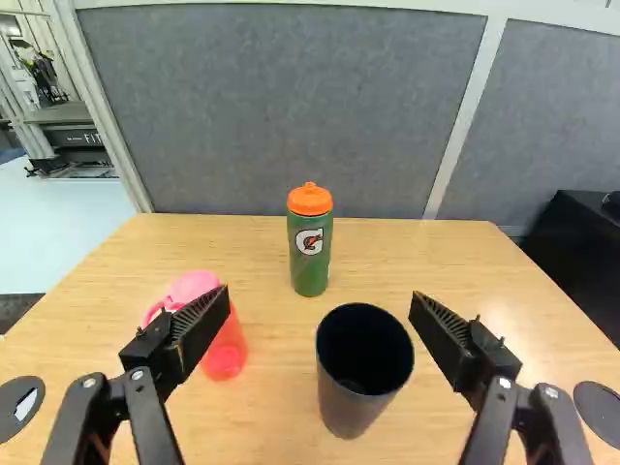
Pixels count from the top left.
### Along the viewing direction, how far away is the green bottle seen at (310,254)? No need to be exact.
Approximately 39cm.

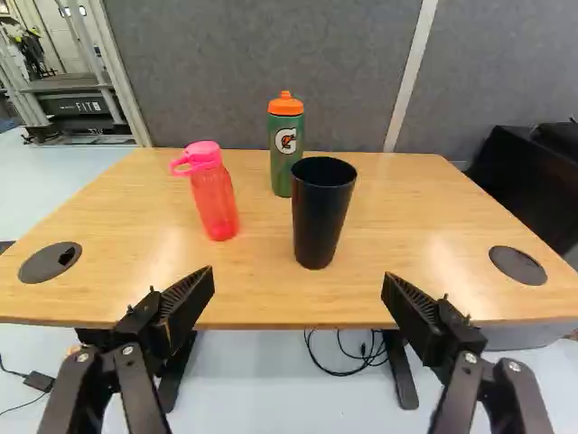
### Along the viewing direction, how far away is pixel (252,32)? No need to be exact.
Approximately 58cm.

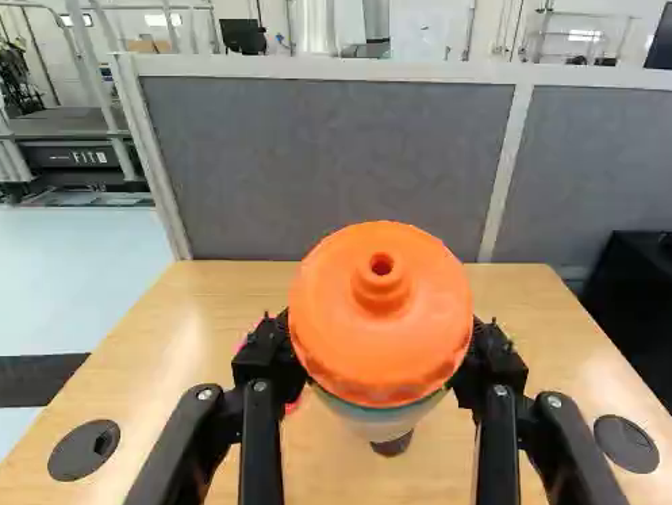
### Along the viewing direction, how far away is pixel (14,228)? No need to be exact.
Approximately 281cm.

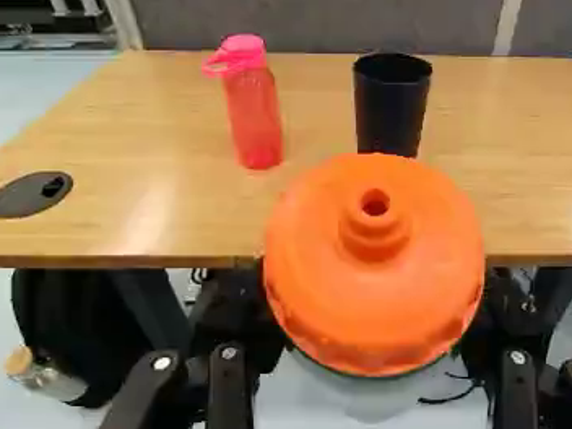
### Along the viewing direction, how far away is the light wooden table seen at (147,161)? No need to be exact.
Approximately 62cm.

